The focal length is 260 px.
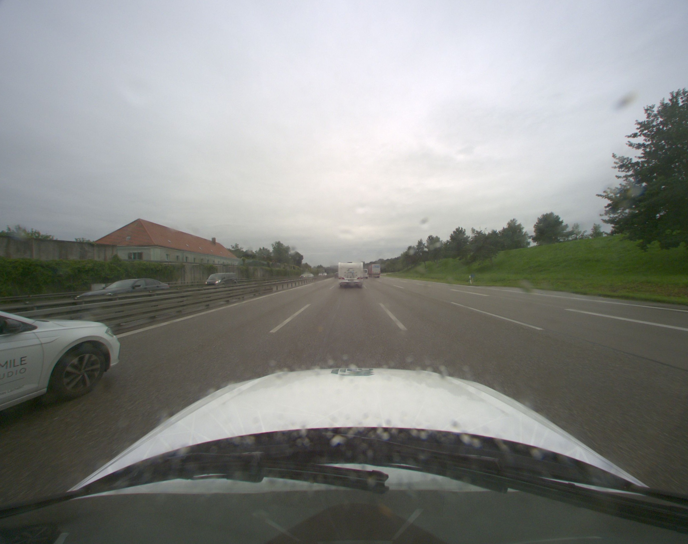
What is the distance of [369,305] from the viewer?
11.8m

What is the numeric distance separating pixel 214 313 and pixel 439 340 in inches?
333

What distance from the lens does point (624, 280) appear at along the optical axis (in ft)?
56.2

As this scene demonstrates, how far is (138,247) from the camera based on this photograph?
40.8 meters

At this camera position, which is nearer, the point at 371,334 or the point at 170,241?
the point at 371,334

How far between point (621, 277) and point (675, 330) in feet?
56.9

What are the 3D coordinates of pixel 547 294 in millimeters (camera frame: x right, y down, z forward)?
(12166, 1469, 15778)

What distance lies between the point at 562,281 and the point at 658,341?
19584 millimetres

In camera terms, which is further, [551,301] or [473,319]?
[551,301]

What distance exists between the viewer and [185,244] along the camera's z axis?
53.8 meters

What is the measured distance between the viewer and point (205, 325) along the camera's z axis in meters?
7.52

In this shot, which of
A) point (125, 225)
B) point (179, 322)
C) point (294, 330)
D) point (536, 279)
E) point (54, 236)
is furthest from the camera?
point (125, 225)

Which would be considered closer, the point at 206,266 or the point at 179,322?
the point at 179,322

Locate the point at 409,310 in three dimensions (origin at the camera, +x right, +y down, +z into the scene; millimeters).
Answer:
(2360, 1535, 9917)

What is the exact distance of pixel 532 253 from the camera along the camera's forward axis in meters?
43.8

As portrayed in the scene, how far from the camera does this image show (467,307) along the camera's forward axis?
10740mm

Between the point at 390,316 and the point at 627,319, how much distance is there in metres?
7.17

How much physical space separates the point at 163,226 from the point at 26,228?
21.5 m

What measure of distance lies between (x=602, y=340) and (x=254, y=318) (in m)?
9.10

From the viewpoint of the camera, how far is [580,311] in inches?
371

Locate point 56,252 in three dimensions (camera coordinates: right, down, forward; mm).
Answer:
(-31220, -1891, 27472)

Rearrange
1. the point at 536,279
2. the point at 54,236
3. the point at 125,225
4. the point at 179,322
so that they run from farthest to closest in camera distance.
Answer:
the point at 125,225 > the point at 54,236 > the point at 536,279 > the point at 179,322

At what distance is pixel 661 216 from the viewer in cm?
1939
